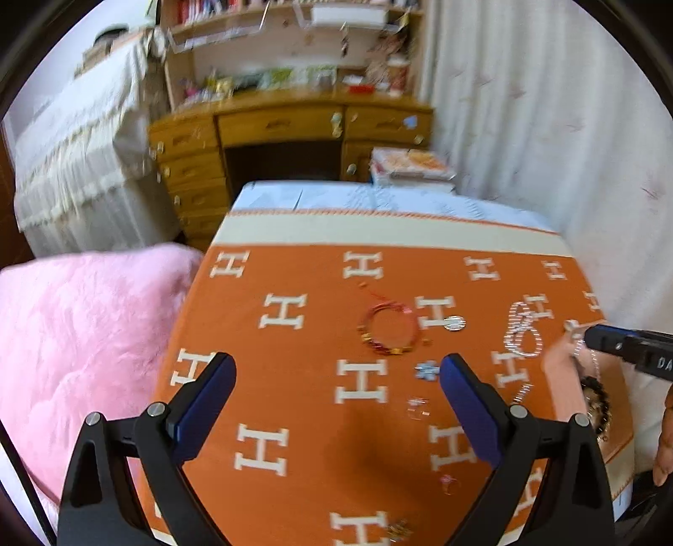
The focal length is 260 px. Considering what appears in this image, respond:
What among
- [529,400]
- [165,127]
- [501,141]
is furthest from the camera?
[165,127]

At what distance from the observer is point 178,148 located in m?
0.827

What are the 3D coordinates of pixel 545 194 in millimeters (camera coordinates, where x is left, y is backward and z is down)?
(-506, -440, -218)

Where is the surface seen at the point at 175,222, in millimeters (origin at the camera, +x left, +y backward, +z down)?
(859, -1169, -337)

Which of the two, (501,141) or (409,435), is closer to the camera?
(409,435)

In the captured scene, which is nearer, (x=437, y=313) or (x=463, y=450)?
(x=463, y=450)

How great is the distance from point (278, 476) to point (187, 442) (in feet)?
0.519

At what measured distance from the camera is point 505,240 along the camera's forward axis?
370 mm

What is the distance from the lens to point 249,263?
321 mm

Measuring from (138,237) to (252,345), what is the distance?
1.246 meters

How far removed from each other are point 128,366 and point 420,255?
53.3 cm

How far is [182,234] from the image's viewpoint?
1.246m

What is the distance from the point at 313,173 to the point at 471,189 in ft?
2.392

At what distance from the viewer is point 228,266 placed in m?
0.318

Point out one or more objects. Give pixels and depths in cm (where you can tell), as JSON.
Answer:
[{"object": "red cord bracelet", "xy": [388, 331]}, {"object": "small ring", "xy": [418, 407]}, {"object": "blue flower charm", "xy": [427, 371], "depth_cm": 23.5}, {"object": "orange blanket", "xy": [319, 428], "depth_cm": 20.3}, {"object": "silver pendant", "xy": [454, 323], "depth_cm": 27.0}, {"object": "fluffy pink cover", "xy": [84, 336]}]

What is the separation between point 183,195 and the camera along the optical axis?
3.324 feet

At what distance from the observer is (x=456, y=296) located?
29.5 cm

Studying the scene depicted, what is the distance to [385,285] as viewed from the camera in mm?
304
